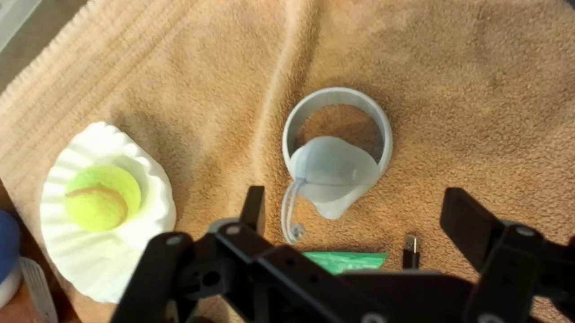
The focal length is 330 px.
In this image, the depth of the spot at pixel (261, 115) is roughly 0.311m.
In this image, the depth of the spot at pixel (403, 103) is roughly 0.282m.
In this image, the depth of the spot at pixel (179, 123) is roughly 0.334m.
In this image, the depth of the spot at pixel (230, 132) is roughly 0.314m.
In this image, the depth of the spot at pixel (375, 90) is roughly 0.288m.
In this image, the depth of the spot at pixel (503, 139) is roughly 0.263m.
